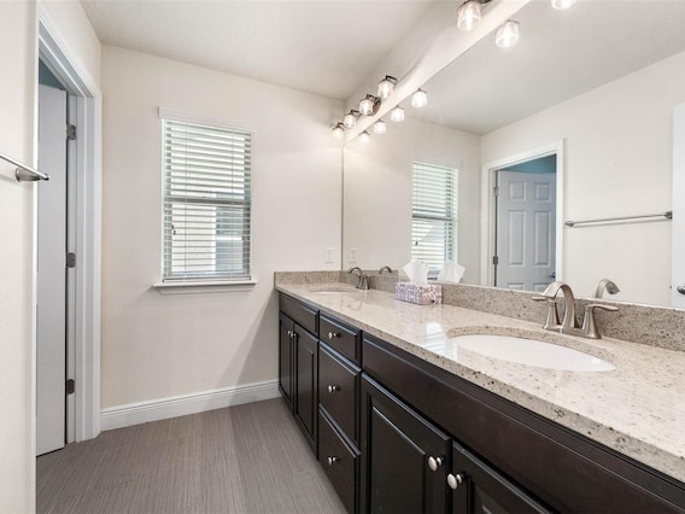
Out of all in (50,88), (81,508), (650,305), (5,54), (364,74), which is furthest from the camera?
(364,74)

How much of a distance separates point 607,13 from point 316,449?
6.96 ft

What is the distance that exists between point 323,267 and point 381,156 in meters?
1.02

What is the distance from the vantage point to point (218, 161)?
2450mm

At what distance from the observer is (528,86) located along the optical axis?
4.10ft

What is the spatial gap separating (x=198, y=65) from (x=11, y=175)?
1655 mm

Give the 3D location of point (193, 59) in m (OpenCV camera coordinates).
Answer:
(-1.03, -1.38, 2.31)

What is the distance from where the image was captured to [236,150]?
2.50 meters

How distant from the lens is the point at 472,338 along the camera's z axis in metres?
1.11

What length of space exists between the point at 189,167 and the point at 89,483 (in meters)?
1.91

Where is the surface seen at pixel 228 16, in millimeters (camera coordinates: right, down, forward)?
(-644, -1372, 1872)

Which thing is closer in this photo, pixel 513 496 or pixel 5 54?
pixel 513 496

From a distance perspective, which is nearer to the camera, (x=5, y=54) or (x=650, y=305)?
(x=650, y=305)

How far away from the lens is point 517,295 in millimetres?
1261

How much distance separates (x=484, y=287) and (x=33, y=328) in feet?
5.97

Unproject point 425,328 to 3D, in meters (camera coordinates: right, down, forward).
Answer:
(0.29, 0.25, 1.09)

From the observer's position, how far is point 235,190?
2.49m

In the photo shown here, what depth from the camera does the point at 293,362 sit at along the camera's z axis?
2119 mm

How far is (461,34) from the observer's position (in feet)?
5.00

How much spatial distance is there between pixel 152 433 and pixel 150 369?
40 cm

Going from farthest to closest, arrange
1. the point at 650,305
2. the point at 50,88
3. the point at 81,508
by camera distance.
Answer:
the point at 50,88 → the point at 81,508 → the point at 650,305

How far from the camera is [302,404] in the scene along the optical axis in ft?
6.33
